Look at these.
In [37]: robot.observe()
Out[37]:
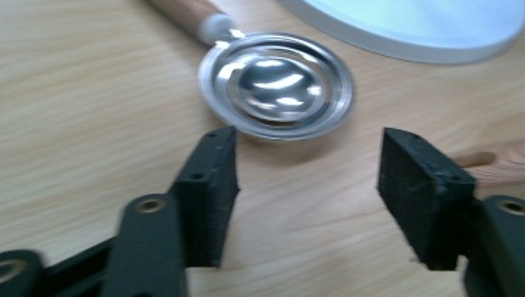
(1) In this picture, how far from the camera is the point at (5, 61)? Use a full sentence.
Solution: From the lens, the point at (5, 61) is about 160 mm away.
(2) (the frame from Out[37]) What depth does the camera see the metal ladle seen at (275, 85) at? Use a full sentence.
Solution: The estimated depth of the metal ladle seen at (275, 85) from the camera is 152 mm.
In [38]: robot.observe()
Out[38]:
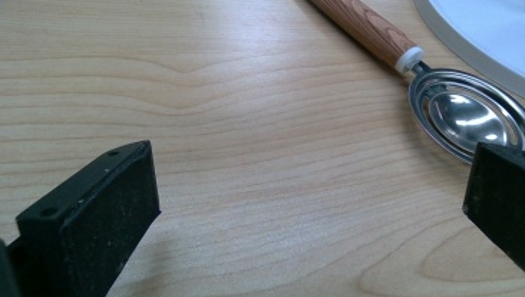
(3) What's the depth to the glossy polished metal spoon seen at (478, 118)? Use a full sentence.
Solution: The camera depth at the glossy polished metal spoon seen at (478, 118) is 161 mm.
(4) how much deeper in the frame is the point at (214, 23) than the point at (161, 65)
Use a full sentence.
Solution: From the camera, the point at (214, 23) is more distant than the point at (161, 65) by 27 mm.
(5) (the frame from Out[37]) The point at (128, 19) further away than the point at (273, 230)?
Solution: Yes.
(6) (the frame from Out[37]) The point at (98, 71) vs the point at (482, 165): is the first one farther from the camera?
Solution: Yes.
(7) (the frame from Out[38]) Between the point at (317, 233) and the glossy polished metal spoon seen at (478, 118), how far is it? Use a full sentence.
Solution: The vector from the glossy polished metal spoon seen at (478, 118) to the point at (317, 233) has a length of 113 mm.
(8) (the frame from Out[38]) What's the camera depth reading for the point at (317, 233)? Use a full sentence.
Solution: By my estimate, the point at (317, 233) is 123 mm from the camera.
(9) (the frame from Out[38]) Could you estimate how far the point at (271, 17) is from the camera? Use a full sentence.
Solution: The photo places the point at (271, 17) at a depth of 204 mm.
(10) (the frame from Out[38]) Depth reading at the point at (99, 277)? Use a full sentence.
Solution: The point at (99, 277) lies at roughly 66 mm from the camera.
